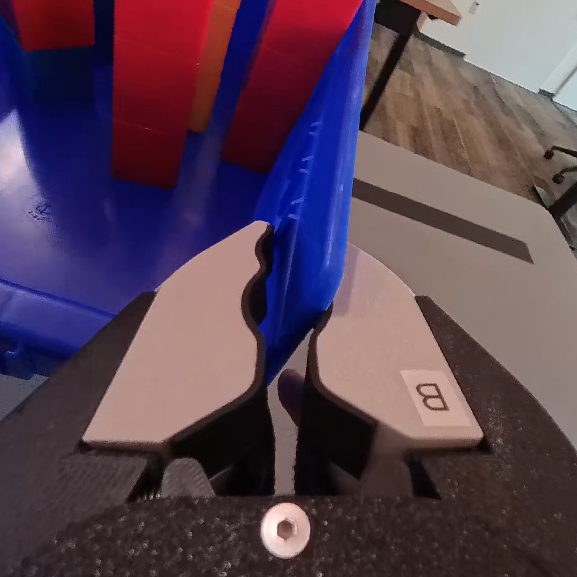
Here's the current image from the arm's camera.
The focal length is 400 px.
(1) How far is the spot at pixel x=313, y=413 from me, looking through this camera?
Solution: 78 mm, roughly.
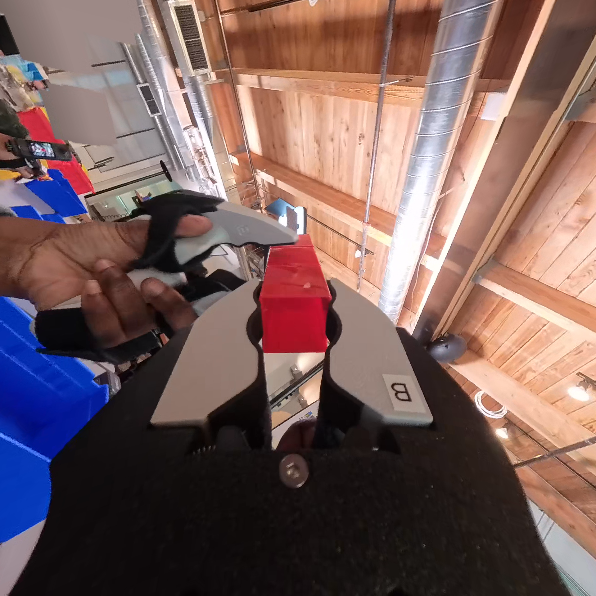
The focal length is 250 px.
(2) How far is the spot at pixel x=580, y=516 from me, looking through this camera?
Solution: 2912 mm, roughly.
